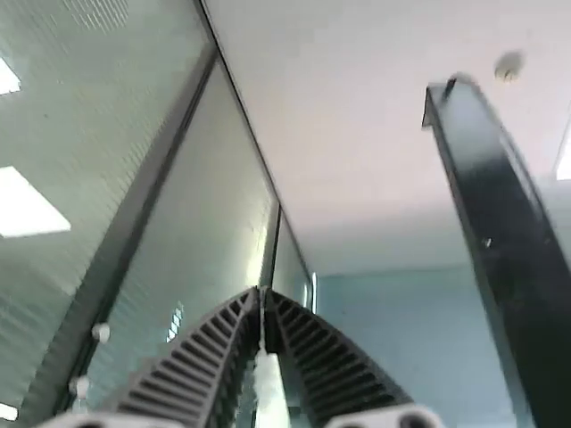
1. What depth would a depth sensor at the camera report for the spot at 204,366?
Approximately 0.096 meters.
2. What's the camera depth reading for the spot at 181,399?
0.087 meters from the camera.
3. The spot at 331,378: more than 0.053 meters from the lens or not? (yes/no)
yes
